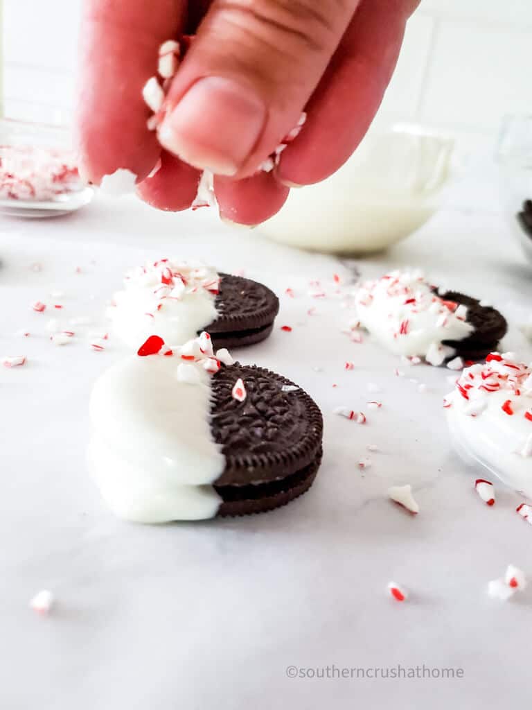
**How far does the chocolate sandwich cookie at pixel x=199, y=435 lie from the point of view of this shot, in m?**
It's 0.209 m away.

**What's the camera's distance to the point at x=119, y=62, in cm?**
Its depth is about 18.1 cm.

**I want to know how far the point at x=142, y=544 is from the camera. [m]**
Roughly 0.200 m from the viewpoint.

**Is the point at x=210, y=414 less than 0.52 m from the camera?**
yes

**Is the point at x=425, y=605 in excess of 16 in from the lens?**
no

